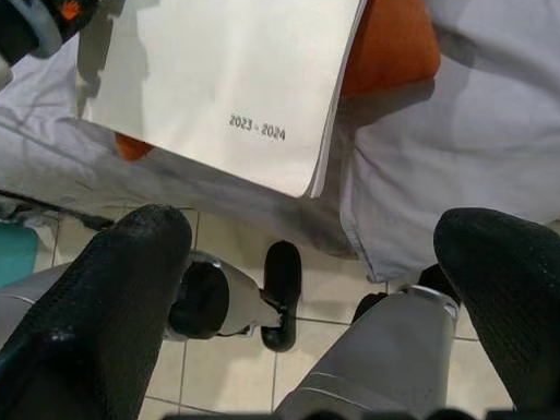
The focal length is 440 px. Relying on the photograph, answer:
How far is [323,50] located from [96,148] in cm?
26.9

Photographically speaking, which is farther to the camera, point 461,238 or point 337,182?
point 337,182

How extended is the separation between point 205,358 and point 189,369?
0.04m

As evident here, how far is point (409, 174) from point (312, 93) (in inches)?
3.56

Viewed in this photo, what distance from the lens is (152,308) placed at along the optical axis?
82mm

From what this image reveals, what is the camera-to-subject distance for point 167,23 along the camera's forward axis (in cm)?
25.7

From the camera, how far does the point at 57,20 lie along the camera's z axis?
0.24 meters

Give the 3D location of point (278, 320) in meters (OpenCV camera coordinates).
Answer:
(-0.002, 0.175, 0.714)

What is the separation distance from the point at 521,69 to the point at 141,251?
21.6 cm

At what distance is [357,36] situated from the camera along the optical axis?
21.7cm

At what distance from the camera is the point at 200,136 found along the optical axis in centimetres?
26.2

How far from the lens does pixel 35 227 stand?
1.01 m

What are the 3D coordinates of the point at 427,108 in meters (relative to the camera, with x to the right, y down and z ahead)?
(0.084, -0.058, 0.248)

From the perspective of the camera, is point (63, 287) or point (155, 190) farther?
point (155, 190)

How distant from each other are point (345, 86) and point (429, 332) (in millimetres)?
187

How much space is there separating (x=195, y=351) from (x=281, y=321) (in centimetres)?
21.9

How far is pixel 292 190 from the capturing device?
0.23 meters

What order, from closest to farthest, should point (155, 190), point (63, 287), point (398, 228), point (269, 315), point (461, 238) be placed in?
point (63, 287) < point (461, 238) < point (398, 228) < point (155, 190) < point (269, 315)

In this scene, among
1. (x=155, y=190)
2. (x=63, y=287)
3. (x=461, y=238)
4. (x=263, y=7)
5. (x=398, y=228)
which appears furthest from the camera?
(x=155, y=190)

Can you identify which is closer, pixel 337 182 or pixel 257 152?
pixel 257 152

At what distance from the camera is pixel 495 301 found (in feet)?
0.26

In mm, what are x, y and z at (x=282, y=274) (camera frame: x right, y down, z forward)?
(4, 106, 739)

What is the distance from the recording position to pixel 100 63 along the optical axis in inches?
11.44
